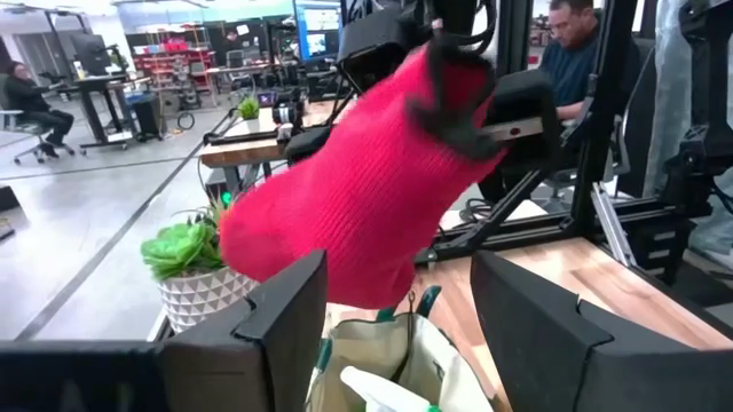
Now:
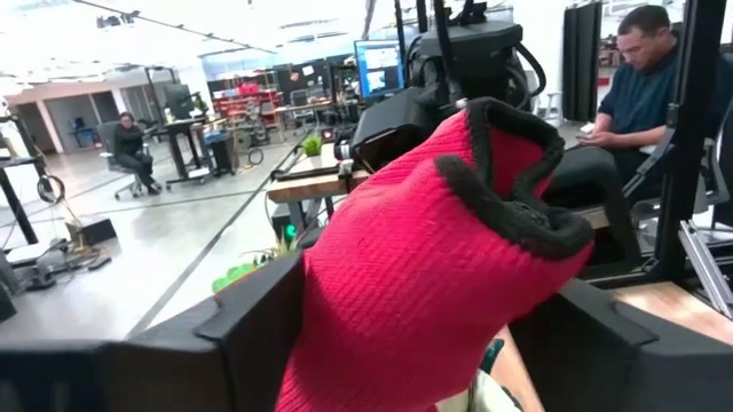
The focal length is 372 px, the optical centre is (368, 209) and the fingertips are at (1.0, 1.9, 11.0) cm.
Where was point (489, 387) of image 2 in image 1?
[427, 330]
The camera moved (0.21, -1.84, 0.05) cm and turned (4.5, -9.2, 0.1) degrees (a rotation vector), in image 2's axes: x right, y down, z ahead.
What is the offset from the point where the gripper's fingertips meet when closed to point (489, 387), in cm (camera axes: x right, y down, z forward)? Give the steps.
Same point in image 1: (427, 330)
Lens distortion: small, but there's too little parallax to triangulate reliably
Estimated depth ≈ 31.5 cm
Right of the camera ≈ 10.3 cm
Down from the camera ≈ 15.3 cm
From the fingertips = (right, down, depth) − fingertips = (10.3, 15.3, 31.5) − (1.0, 1.9, 11.0) = (9.3, 13.4, 20.5) cm
Between the fingers? no
